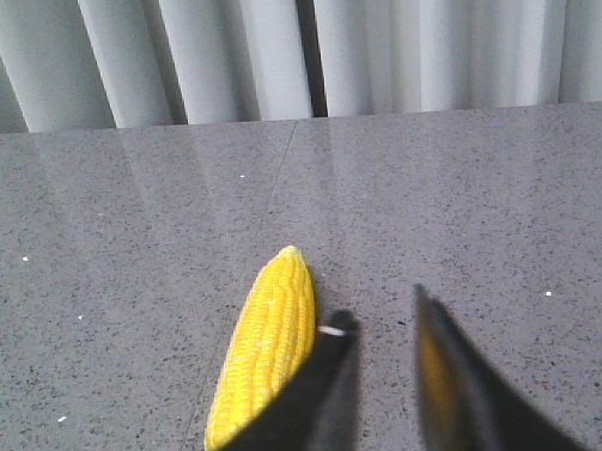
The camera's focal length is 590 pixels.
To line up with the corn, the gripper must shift left.
